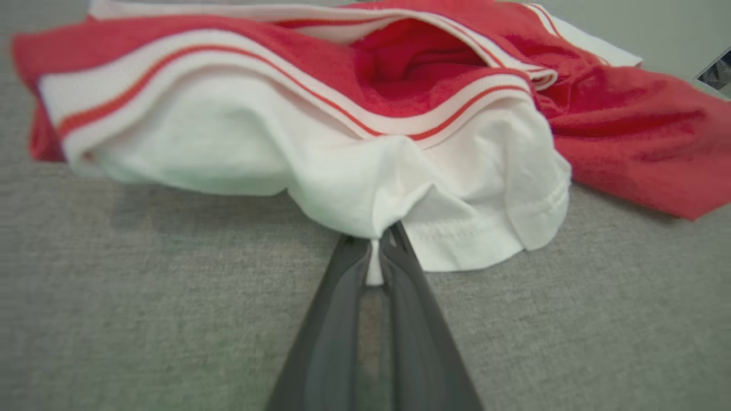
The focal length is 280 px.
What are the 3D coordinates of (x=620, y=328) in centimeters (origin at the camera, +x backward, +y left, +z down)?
(-9.8, -9.4, 5.0)

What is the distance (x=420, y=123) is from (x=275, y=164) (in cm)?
6.0

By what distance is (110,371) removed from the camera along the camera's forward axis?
0.06 m

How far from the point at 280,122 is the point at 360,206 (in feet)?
0.10

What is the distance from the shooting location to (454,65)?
0.375 feet

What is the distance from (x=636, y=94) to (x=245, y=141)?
0.569ft

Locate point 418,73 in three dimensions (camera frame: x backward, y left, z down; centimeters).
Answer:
(-11.9, -2.2, -5.2)

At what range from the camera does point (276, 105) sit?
76mm

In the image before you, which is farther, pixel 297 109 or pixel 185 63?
pixel 297 109

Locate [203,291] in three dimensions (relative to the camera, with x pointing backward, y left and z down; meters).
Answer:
(-0.078, 0.047, 0.028)

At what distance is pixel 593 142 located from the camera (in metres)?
0.13

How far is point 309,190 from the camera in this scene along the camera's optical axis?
77 millimetres

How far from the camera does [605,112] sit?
0.13m

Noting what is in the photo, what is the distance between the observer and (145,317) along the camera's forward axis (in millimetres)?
71

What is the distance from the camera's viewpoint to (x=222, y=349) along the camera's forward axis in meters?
0.07

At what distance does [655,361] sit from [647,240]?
0.06m

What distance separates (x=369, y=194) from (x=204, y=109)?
0.05 meters

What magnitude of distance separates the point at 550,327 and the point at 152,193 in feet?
0.47

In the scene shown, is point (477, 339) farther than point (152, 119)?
Yes

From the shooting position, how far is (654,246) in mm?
125

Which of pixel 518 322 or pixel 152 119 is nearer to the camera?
pixel 152 119
